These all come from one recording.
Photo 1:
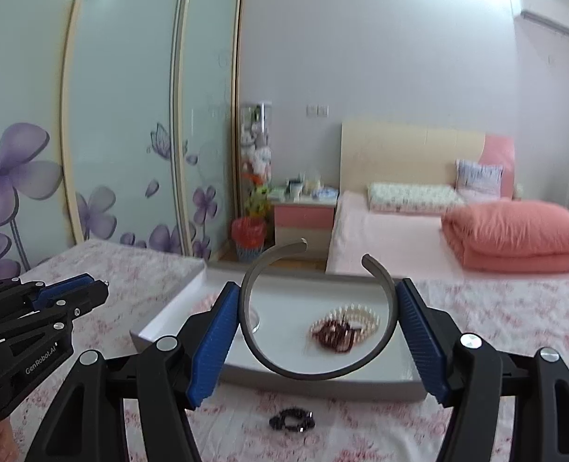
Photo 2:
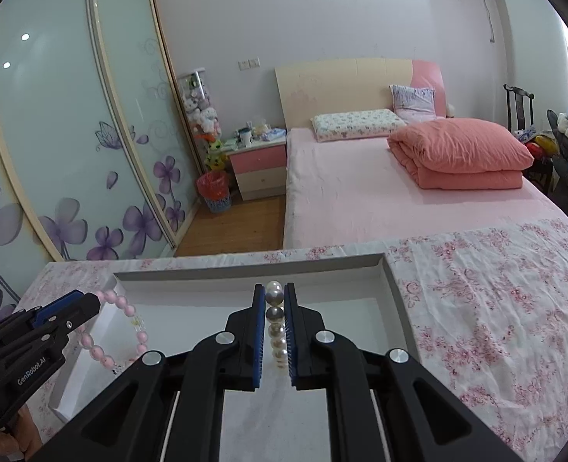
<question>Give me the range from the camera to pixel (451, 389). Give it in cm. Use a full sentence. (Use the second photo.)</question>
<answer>Seen from the camera, pixel (451, 389) lies at a depth of 12 cm.</answer>
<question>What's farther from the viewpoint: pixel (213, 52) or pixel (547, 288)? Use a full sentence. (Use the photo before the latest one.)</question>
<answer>Comparing how far pixel (213, 52) and pixel (547, 288) are from the camera, the farther is pixel (213, 52).</answer>
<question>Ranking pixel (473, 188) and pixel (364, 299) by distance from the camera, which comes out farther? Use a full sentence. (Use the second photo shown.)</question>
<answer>Ranking pixel (473, 188) and pixel (364, 299) by depth, the farther comes out as pixel (473, 188).</answer>
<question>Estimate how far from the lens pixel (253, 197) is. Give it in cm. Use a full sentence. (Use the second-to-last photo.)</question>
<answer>Pixel (253, 197) is at a depth of 226 cm.</answer>
